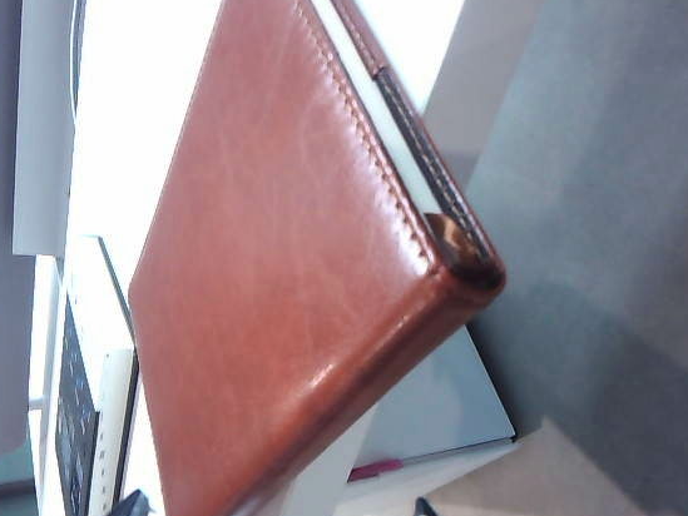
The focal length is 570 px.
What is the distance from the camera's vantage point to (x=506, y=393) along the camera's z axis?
1.05m

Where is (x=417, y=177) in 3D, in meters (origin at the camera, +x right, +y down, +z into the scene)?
(0.016, -0.017, 0.124)

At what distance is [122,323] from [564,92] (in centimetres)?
83.6

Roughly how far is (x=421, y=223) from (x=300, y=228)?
0.05m

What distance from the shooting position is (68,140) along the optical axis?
72.1 cm

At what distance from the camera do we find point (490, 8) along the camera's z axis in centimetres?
13.8

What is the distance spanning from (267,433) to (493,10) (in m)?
0.13

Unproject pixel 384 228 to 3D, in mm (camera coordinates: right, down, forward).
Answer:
(9, -6, 122)

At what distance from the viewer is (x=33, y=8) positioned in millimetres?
643

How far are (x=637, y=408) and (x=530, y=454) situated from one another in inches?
8.71

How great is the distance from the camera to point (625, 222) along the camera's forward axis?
34.48 inches

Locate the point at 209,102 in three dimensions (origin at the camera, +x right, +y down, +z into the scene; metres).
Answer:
(-0.049, -0.057, 0.208)

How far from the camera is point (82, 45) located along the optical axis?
0.61 metres

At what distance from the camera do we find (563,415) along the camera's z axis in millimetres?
957

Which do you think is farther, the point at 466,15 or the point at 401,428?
the point at 401,428

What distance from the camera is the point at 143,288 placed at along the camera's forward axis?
290mm

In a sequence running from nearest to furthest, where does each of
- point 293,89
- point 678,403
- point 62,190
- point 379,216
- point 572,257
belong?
point 379,216, point 293,89, point 62,190, point 678,403, point 572,257

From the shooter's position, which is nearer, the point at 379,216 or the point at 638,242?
the point at 379,216

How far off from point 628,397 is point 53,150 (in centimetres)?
88.0

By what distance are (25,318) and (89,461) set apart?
537mm

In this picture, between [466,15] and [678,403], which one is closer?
[466,15]

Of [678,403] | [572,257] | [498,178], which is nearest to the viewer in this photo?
[678,403]

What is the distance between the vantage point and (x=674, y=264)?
2.683 feet
